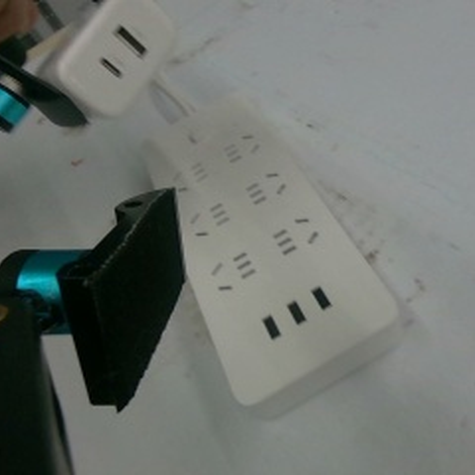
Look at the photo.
To start with the rightmost of the two items in the image, which should the arm pick up, the power strip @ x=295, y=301 or the white plastic USB charger block @ x=101, y=66?
The power strip
In this photo, which edge of the white plastic USB charger block @ x=101, y=66 faces toward the power strip: left or right?
Right
